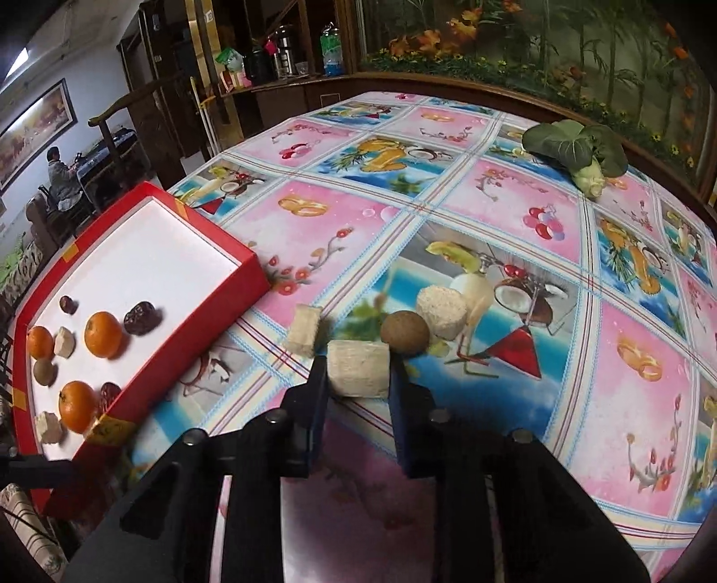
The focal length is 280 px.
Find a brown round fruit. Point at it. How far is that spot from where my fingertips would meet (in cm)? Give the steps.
Where the fingertips would meet: pixel (357, 371), depth ≈ 12.9 cm
Brown round fruit: pixel (404, 331), depth ≈ 12.0 cm
Forward = object depth − fingertip depth = 12.0 − 12.9 = -0.9 cm
Right of the fingertips ≈ 2.0 cm
Down from the fingertips ≈ -2.1 cm
Distance = √(forward² + right² + down²) = √((-0.9)² + 2.0² + (-2.1)²) = 3.0 cm
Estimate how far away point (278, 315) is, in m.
0.155
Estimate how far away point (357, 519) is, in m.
0.085
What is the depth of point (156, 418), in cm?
11.6
